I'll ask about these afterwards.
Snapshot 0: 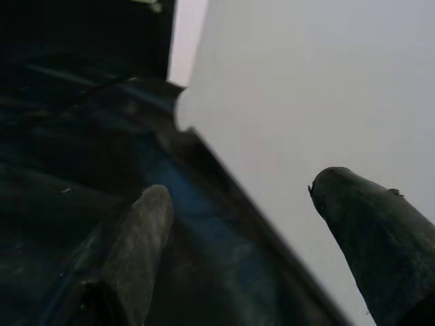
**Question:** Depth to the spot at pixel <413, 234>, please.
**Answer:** 6.2 centimeters

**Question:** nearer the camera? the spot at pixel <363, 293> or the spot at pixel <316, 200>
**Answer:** the spot at pixel <363, 293>

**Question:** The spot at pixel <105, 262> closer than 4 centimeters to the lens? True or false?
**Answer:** false

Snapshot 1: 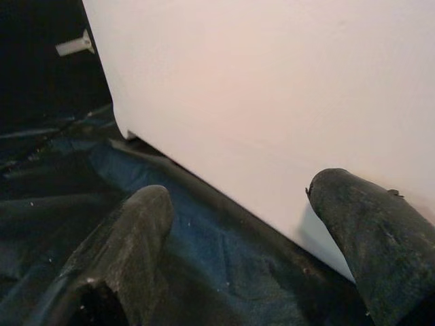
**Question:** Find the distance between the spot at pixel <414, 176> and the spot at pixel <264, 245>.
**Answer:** 13.8 centimeters

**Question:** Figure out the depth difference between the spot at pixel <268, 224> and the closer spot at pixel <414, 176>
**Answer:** 11.4 centimeters

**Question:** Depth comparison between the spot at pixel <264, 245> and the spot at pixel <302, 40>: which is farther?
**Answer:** the spot at pixel <264, 245>

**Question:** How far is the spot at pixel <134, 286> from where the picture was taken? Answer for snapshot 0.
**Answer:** 6.6 centimeters

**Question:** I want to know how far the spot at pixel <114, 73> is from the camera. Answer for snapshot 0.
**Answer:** 86.9 centimeters

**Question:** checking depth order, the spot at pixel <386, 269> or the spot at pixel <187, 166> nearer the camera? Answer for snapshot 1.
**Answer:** the spot at pixel <386, 269>

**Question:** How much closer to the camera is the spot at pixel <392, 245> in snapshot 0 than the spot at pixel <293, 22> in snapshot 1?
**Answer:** 5.4 centimeters

